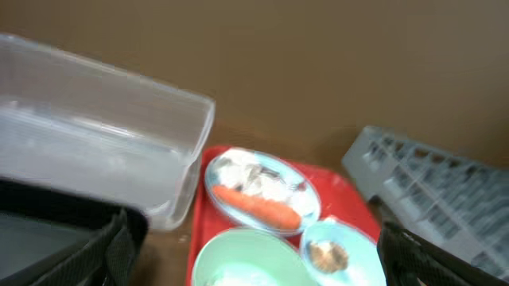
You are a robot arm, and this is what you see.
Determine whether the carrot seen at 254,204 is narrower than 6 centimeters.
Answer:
Yes
